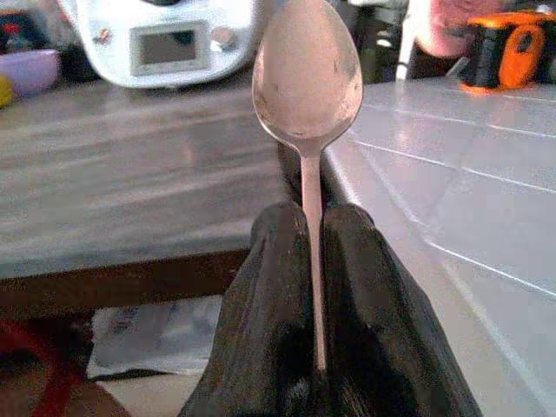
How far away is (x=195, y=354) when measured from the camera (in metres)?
0.699

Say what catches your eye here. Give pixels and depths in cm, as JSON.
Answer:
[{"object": "spoon", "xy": [306, 77], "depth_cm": 12.8}]

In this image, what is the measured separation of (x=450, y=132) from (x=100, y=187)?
0.333 metres

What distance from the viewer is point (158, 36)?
566 millimetres

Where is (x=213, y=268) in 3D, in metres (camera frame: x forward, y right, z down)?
(0.263, -0.047, 0.049)

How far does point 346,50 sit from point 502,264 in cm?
14.0

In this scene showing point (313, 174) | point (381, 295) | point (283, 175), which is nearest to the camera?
point (381, 295)

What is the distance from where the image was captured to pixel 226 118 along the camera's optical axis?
439 millimetres

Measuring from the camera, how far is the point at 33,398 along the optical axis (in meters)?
0.899

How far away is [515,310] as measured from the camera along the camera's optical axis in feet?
0.524

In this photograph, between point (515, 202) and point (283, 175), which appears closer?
point (515, 202)

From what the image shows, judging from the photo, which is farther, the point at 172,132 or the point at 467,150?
the point at 172,132

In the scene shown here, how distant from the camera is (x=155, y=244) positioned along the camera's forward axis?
0.247 metres

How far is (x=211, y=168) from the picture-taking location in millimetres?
322

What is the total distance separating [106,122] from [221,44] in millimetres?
211

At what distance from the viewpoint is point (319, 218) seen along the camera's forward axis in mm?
107

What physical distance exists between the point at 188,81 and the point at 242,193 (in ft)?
1.142

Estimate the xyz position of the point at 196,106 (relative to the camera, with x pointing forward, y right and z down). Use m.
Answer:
(0.501, -0.113, -0.136)
